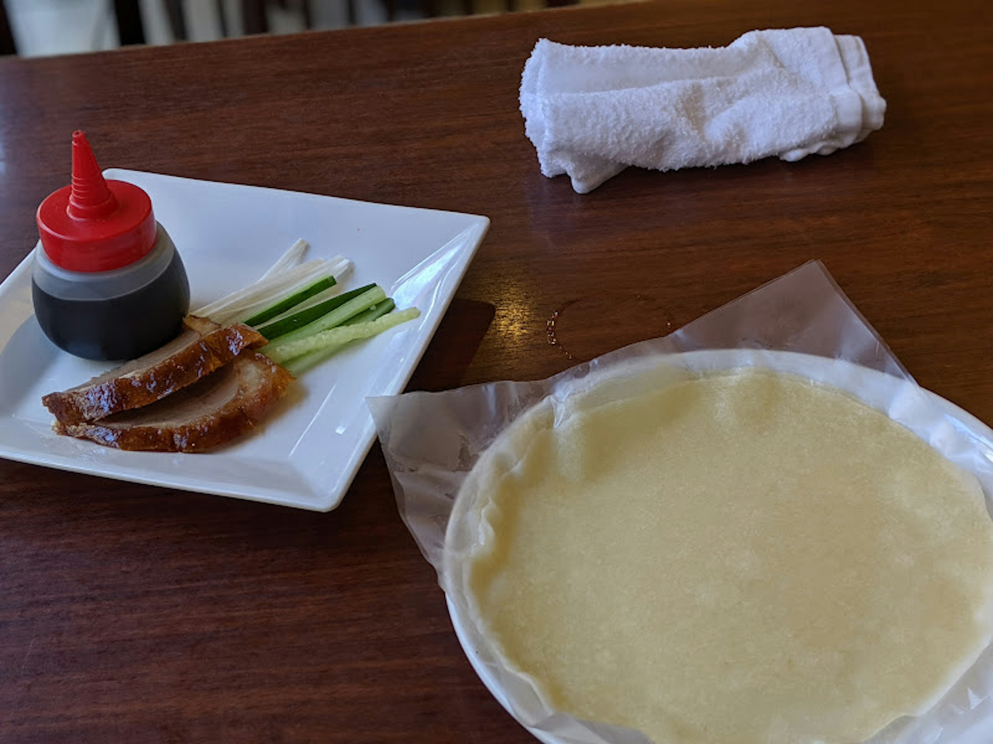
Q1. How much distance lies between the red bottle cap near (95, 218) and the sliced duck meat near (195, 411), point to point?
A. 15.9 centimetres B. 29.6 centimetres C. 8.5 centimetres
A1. C

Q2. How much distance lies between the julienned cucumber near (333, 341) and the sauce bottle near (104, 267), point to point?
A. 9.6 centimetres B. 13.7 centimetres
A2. A

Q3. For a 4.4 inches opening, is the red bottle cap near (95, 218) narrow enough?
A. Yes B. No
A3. A

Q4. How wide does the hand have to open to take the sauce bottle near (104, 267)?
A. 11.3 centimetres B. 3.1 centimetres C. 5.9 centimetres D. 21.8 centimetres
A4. C

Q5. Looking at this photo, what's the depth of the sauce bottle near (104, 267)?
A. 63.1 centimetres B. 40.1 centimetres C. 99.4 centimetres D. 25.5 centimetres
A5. A

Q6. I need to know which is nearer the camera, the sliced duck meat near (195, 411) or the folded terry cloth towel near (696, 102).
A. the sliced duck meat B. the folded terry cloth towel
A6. A

